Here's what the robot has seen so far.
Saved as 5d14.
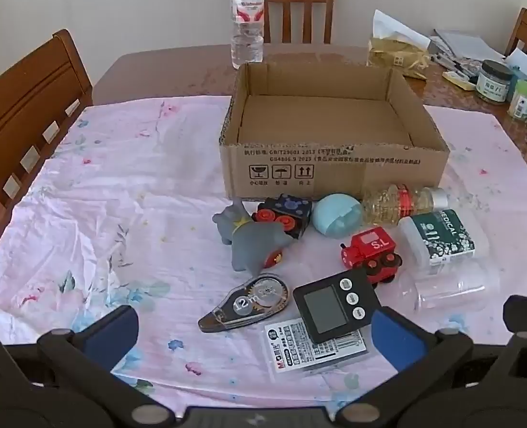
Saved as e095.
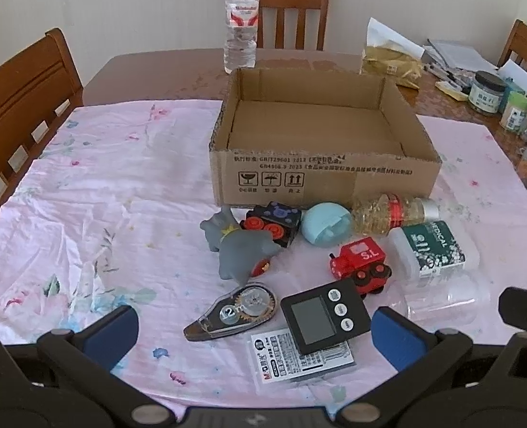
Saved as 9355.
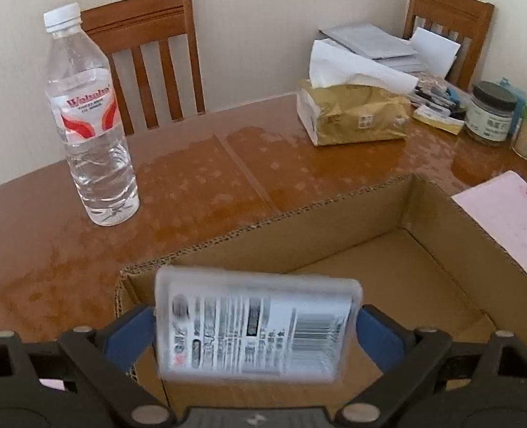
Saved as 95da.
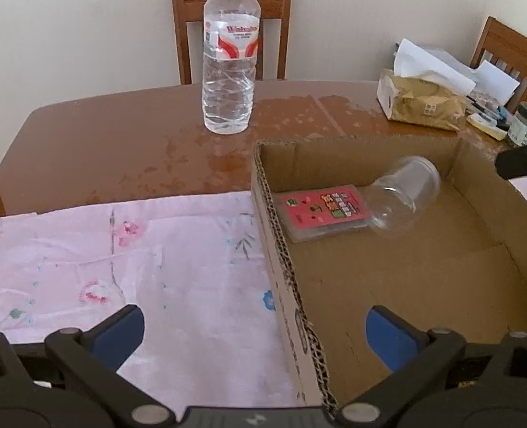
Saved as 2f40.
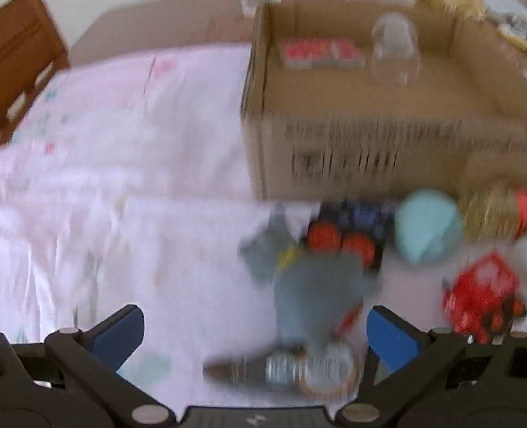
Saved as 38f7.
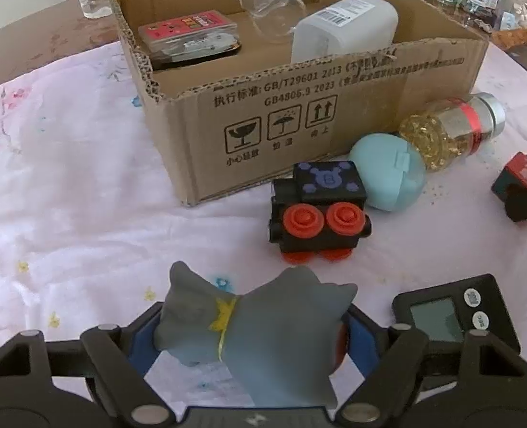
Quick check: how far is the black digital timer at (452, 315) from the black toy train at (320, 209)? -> Approx. 8.9 cm.
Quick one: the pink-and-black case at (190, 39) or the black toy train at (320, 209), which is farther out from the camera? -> The pink-and-black case.
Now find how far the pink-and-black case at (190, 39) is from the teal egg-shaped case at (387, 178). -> Approx. 21.3 cm.
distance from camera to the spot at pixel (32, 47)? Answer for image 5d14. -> Approx. 130.4 cm.
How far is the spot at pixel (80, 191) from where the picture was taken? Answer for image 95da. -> Approx. 36.1 cm.
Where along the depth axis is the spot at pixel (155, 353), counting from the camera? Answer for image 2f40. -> Approx. 19.5 cm.
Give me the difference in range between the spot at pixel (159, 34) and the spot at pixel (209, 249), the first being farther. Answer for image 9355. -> Approx. 67.7 cm.
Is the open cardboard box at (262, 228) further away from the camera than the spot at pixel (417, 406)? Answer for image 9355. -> Yes.
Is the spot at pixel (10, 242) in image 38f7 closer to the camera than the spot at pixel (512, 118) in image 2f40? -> Yes.
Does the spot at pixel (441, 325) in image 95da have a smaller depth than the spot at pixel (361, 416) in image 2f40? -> No.
